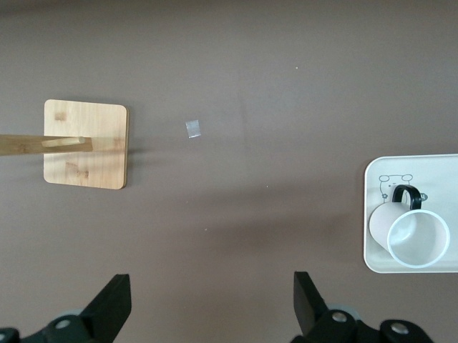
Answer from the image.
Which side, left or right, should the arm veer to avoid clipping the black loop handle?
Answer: Left.
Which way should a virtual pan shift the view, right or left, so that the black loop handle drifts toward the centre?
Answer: Right.
